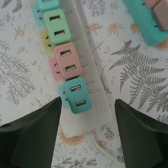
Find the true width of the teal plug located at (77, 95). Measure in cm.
2.6 centimetres
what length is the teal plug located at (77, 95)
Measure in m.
0.040 metres
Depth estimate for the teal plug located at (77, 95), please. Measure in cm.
15.9 centimetres
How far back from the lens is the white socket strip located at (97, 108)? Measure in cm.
20.8 centimetres
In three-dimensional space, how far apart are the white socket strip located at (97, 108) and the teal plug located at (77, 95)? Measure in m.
0.060 metres
